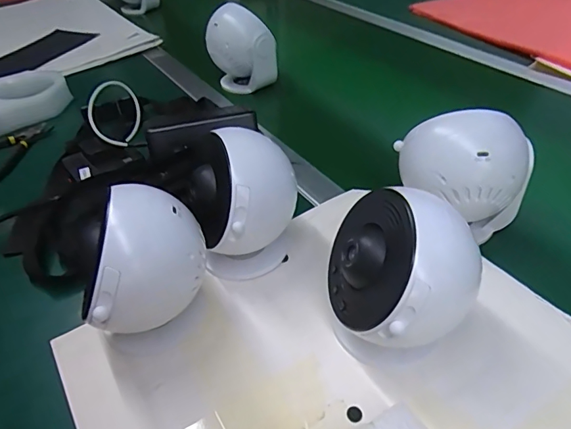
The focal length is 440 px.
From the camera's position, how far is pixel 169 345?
0.350 metres

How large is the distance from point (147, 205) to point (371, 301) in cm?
16.8

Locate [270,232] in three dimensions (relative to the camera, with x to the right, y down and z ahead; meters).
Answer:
(-0.013, 0.015, 0.371)

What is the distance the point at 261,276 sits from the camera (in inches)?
15.90

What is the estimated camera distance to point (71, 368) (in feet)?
1.134

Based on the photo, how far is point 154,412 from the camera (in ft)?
1.035

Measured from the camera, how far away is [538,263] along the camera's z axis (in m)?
1.168

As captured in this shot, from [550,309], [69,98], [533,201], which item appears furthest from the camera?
[533,201]

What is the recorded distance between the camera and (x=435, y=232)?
0.268 meters

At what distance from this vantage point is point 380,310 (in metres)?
0.271

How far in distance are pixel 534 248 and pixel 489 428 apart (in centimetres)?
102.0

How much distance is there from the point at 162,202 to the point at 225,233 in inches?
2.20

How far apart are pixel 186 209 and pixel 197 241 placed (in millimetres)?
25

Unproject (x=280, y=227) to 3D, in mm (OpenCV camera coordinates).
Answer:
(-4, 11, 378)

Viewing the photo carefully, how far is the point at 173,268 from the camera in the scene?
30.8 cm

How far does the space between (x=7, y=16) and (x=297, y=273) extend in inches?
47.54

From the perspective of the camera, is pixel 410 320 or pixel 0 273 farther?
pixel 0 273

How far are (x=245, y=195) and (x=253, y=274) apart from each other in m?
0.096

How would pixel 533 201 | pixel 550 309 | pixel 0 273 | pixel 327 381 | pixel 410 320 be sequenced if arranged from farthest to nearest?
1. pixel 533 201
2. pixel 0 273
3. pixel 550 309
4. pixel 327 381
5. pixel 410 320

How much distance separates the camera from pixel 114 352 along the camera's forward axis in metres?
0.351

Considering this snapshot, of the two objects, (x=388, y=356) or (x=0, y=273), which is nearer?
(x=388, y=356)

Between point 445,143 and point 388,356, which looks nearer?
point 388,356

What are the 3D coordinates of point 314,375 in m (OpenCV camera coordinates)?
(0.021, 0.118, 0.326)
